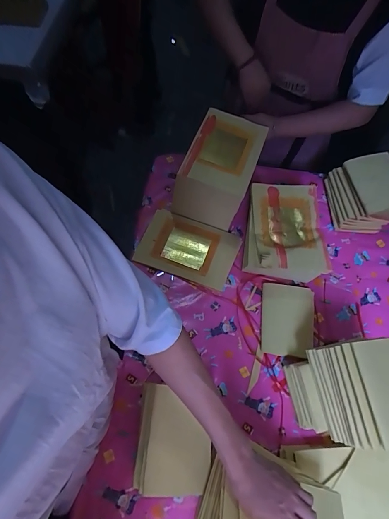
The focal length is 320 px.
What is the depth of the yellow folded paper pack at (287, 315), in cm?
74.2
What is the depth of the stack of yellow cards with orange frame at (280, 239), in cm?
78.8
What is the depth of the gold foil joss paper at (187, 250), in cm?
81.7
